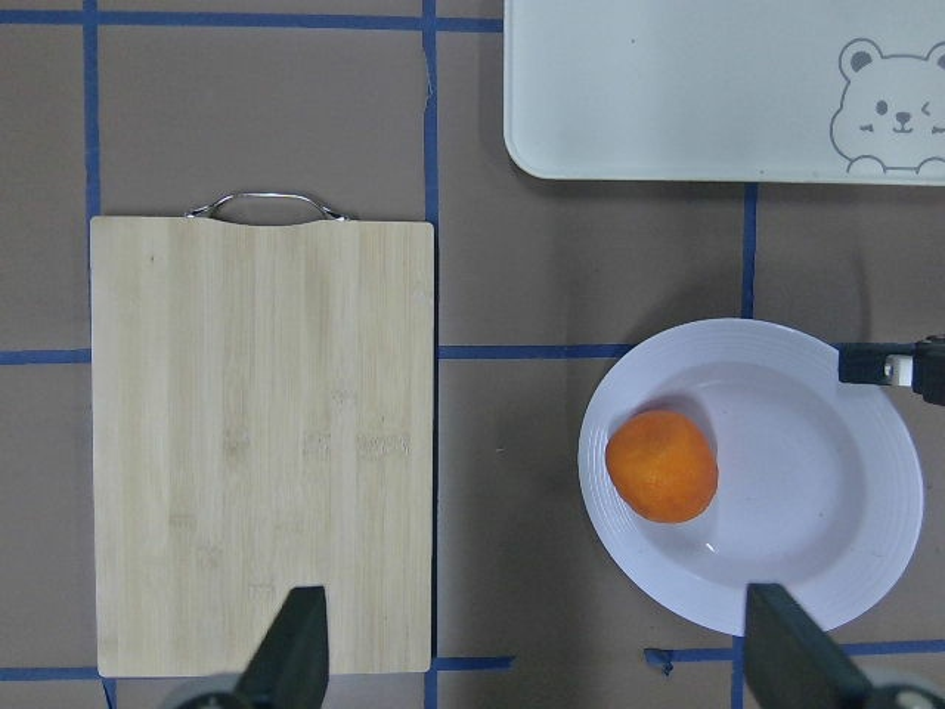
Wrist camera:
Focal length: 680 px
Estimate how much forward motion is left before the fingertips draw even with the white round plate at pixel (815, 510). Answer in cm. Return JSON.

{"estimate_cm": 35.7}

